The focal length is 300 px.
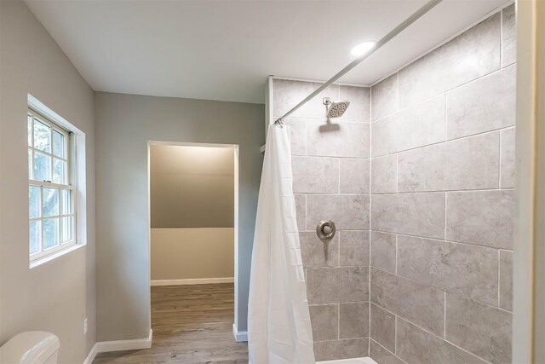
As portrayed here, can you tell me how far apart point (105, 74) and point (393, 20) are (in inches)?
82.3

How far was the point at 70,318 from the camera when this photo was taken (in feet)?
6.87

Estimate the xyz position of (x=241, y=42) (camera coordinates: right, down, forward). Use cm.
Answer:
(-19, -84, 184)

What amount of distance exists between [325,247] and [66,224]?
2.01 metres

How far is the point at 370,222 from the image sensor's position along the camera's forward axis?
8.06 feet

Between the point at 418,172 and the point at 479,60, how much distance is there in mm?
699

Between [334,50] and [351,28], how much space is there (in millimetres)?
260

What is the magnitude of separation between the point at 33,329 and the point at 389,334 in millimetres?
2196

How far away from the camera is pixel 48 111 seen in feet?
5.99

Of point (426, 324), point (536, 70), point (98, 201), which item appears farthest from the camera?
point (98, 201)

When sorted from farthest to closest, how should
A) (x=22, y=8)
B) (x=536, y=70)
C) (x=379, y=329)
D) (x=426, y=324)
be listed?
1. (x=379, y=329)
2. (x=426, y=324)
3. (x=22, y=8)
4. (x=536, y=70)

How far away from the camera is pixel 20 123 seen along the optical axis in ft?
4.73

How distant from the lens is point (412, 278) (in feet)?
6.53

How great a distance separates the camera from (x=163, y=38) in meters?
1.80

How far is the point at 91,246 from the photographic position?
265 cm

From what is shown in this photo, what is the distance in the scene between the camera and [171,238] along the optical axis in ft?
17.0

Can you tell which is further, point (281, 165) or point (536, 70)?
point (281, 165)

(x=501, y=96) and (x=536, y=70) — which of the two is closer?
(x=536, y=70)

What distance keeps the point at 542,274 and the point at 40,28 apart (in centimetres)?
227

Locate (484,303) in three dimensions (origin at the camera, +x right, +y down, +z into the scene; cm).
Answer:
(105, 60, 150)

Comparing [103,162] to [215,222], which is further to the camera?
[215,222]

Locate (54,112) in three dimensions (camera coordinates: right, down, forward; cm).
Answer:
(-133, -43, 187)

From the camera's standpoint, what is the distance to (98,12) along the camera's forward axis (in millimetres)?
1534
